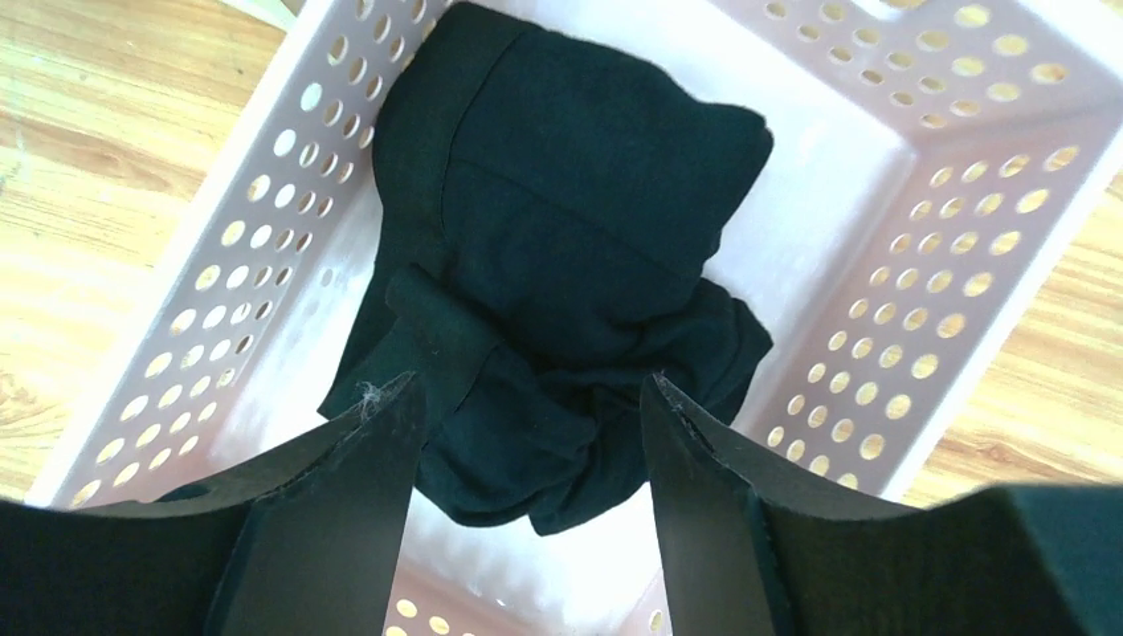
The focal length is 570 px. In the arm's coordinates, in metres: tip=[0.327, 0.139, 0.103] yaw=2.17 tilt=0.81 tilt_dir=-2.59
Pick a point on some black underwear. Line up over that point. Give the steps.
Black underwear: pixel (570, 252)
Spot straight below the gripper: (532, 374)
Gap right in the image ≈ 0.011 m
Gap up in the image ≈ 0.037 m
Image right, in the arm's axes = (cos(yaw), sin(yaw)) = (cos(2.17), sin(2.17)) = (-0.564, 0.826)
Image up, in the arm's axes = (-sin(yaw), cos(yaw)) = (-0.826, -0.564)
Move = gap right × image right + gap up × image up = 0.011 × (-0.564, 0.826) + 0.037 × (-0.826, -0.564) = (-0.037, -0.012) m
Target = tip + move = (0.327, 0.139) + (-0.037, -0.012) = (0.290, 0.127) m
Length of the move = √((-0.037)² + (-0.012)²) = 0.039 m
Lined up before the move (within 0.02 m)? 0.039 ≥ 0.02, so no
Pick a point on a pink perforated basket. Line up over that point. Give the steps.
Pink perforated basket: pixel (927, 199)
Spot straight below the gripper: (532, 374)
Gap right in the image ≈ 0.153 m
Gap up in the image ≈ 0.060 m
Image right, in the arm's axes = (cos(yaw), sin(yaw)) = (cos(2.17), sin(2.17)) = (-0.564, 0.826)
Image up, in the arm's axes = (-sin(yaw), cos(yaw)) = (-0.826, -0.564)
Move = gap right × image right + gap up × image up = 0.153 × (-0.564, 0.826) + 0.060 × (-0.826, -0.564) = (-0.136, 0.093) m
Target = tip + move = (0.327, 0.139) + (-0.136, 0.093) = (0.191, 0.232) m
Length of the move = √((-0.136)² + 0.093²) = 0.165 m
Lined up before the move (within 0.02 m)? 0.165 ≥ 0.02, so no
